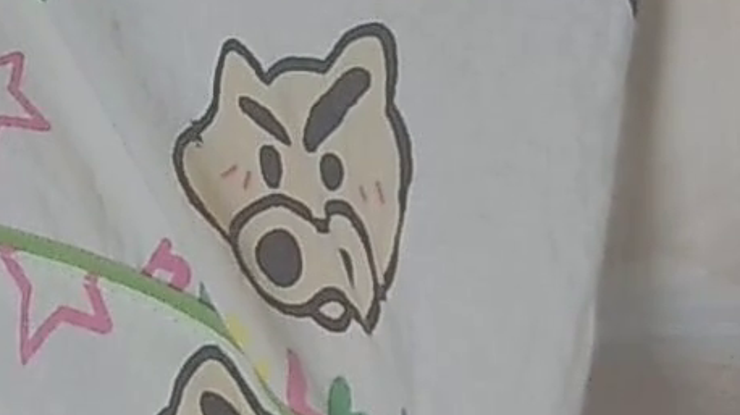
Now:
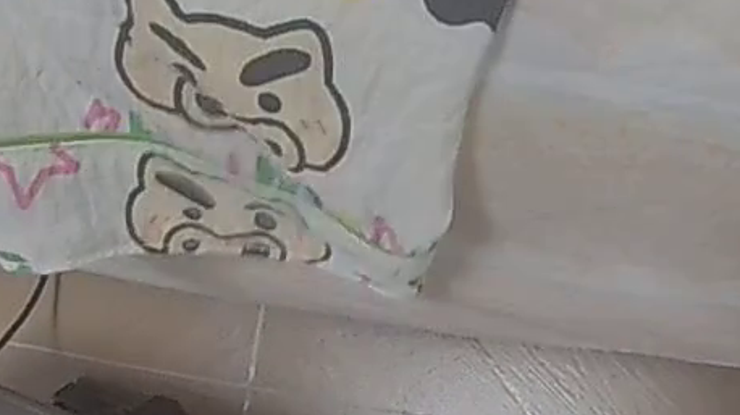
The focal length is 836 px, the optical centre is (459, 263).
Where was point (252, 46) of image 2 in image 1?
moved
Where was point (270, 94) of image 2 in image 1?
moved
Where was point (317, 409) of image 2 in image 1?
out of view
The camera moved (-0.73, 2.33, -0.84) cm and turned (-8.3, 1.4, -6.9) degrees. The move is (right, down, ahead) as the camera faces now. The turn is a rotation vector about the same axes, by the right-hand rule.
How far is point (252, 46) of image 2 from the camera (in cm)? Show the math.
Match in image 1: it moved, so can't triangulate
Estimated depth ~ 14.6 cm
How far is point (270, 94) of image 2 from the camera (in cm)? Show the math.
Match in image 1: it moved, so can't triangulate
Estimated depth ~ 15.2 cm
